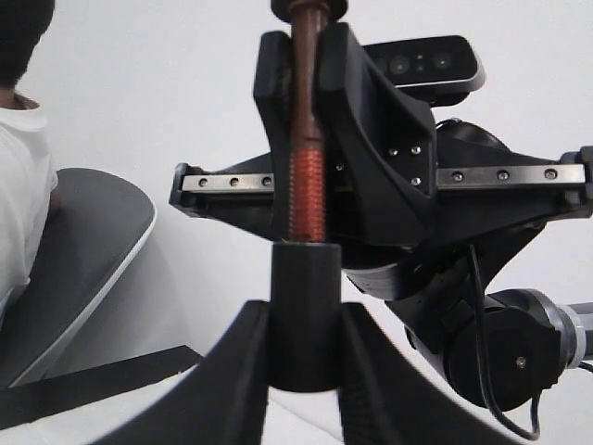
The real-world width of the black sleeve is close to 17 mm.
The object referred to as the black sleeve is roughly 33 mm long.
The range from the camera to the black sleeve is 104 mm.
